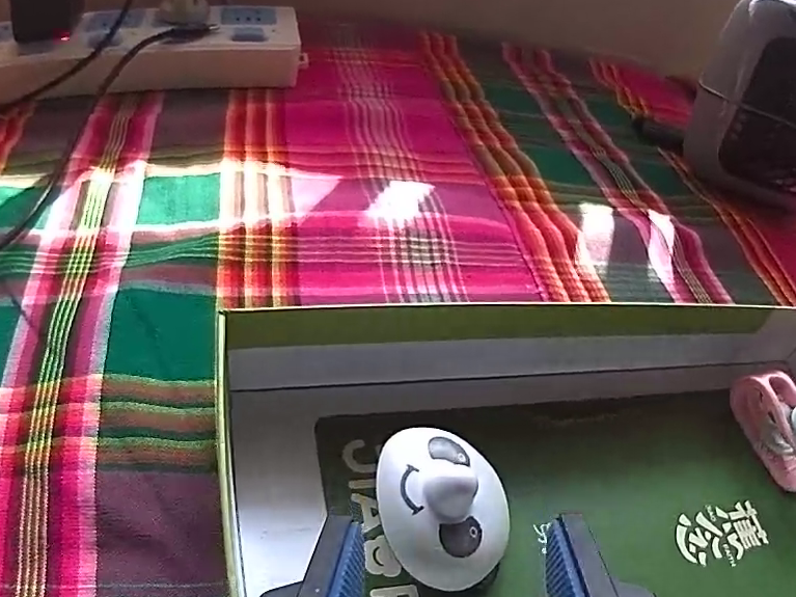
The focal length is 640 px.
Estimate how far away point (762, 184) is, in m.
0.359
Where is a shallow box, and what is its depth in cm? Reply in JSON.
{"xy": [515, 323], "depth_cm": 19.8}
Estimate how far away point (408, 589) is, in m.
0.163
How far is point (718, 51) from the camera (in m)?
0.327
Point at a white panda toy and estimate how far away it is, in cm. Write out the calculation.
Location: (442, 520)
Edges: (422, 426), (463, 590)
Size in the image = √((463 - 422)² + (590 - 426)²) = 169 px
Actual size ≈ 4.5 cm
Depth = focal length · actual size / size in the image = 640 · 4.5 / 169 = 17.0 cm
